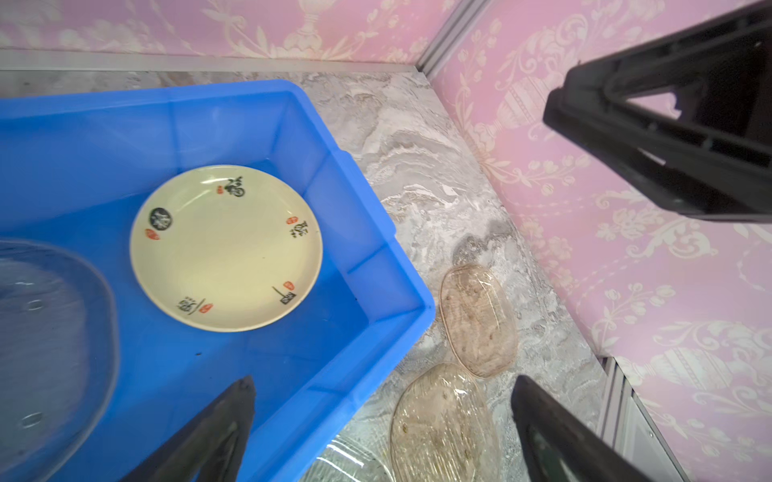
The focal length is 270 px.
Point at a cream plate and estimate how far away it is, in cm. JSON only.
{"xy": [226, 238], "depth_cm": 25.2}
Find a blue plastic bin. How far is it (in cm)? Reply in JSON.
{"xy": [92, 149], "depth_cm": 18.2}
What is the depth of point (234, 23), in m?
0.330
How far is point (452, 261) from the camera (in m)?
0.424
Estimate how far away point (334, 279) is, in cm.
29.9
